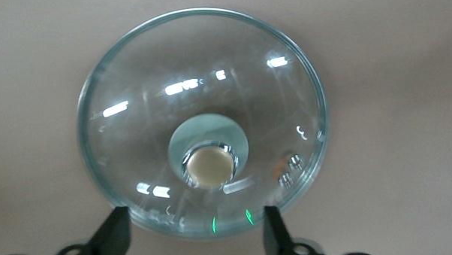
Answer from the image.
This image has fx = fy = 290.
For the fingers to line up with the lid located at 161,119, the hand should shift 4.1 centimetres to the left.
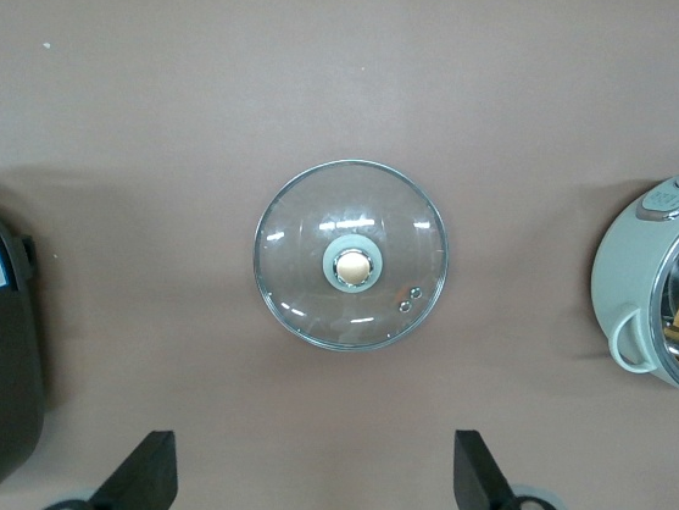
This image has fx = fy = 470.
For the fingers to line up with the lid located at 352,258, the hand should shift 1.7 centimetres to the right.
